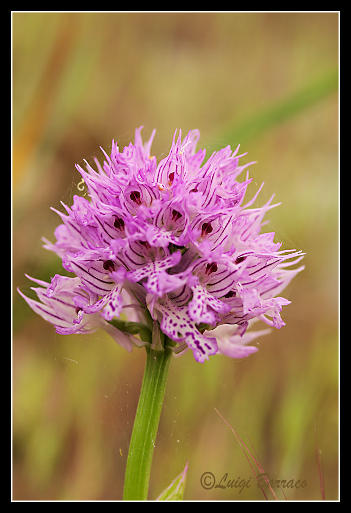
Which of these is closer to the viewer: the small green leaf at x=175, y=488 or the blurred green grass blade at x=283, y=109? The small green leaf is closest.
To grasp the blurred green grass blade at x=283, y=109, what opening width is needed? It measures about 0.4 centimeters.
